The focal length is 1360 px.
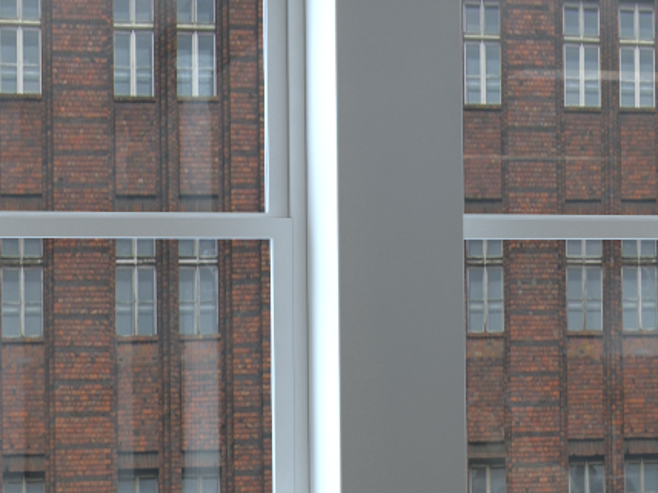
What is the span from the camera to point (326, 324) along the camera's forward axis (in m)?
4.18

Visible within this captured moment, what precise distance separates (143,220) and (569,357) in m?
1.50

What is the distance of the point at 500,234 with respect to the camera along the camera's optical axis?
4587mm

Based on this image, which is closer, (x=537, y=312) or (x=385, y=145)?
(x=385, y=145)

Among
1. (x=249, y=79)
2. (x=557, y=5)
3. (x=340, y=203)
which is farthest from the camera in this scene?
(x=557, y=5)

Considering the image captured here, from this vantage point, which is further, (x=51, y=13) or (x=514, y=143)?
(x=514, y=143)

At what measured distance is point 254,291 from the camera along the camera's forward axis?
4.34m

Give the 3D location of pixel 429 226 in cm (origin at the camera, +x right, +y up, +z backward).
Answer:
(30, 6, -417)

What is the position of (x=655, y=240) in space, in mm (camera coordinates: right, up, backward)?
(1096, 17, -4758)

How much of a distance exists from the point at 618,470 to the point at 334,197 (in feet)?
4.68

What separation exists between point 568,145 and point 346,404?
4.22 ft

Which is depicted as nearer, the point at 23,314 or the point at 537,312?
the point at 23,314

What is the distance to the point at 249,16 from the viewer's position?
4.43 m

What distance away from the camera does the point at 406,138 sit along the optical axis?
416cm

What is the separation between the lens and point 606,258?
4703 mm

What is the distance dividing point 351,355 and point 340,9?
1.03 meters

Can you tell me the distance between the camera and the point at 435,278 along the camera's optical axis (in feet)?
13.7

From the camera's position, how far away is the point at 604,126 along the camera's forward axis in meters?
4.77

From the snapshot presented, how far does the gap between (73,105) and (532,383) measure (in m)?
1.76

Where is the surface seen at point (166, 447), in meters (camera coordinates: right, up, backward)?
(-0.51, -0.63, -4.23)

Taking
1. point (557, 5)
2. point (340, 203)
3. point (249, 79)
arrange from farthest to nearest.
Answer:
point (557, 5) → point (249, 79) → point (340, 203)

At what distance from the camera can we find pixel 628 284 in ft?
15.5

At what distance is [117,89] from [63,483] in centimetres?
125
